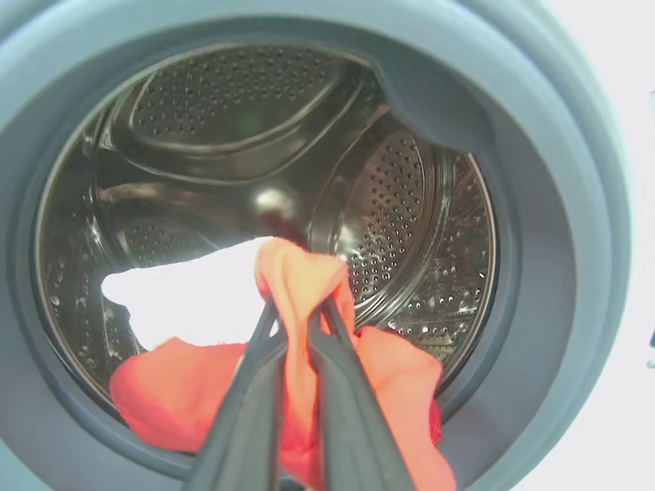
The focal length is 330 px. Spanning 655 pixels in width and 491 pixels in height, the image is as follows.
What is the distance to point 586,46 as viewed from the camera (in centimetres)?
11.4

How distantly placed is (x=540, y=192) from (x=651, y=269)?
0.212 ft

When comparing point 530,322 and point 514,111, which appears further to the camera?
point 530,322

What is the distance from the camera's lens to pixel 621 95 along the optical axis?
123 millimetres

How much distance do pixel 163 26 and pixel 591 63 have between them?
140 millimetres

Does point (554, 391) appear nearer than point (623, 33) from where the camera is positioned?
No

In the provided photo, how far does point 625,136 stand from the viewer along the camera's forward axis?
0.13 metres

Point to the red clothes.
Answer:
(175, 388)

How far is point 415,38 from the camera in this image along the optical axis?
0.11 m

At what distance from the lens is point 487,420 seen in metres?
0.20

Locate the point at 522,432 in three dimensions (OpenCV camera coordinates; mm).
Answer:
(108, 104, 182)

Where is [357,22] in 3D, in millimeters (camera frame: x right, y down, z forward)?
(9, -68, 105)

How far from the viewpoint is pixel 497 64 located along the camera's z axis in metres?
0.11

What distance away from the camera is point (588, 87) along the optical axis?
117 millimetres

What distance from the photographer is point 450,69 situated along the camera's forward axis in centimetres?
11.5

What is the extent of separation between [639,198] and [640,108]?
0.120 feet

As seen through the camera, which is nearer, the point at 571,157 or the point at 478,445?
the point at 571,157

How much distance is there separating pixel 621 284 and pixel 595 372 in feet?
0.16

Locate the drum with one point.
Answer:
(245,129)
